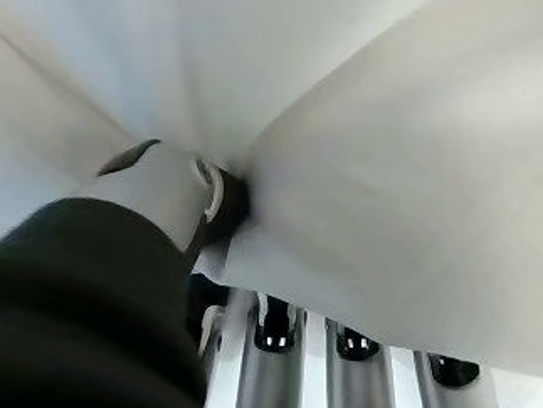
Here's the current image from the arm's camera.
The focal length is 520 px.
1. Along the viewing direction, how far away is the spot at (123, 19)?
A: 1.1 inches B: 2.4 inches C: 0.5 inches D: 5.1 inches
D: 5.1 inches
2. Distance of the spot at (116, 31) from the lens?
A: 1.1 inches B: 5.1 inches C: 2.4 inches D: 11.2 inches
B: 5.1 inches
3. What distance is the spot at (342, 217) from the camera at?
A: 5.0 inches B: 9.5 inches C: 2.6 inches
A: 5.0 inches
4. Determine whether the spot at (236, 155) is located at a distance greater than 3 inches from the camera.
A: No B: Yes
B: Yes
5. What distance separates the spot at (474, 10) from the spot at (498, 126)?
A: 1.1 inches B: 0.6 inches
A: 1.1 inches
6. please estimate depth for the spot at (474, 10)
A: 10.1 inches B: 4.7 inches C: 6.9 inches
B: 4.7 inches
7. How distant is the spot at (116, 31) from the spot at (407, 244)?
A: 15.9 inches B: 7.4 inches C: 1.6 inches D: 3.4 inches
D: 3.4 inches
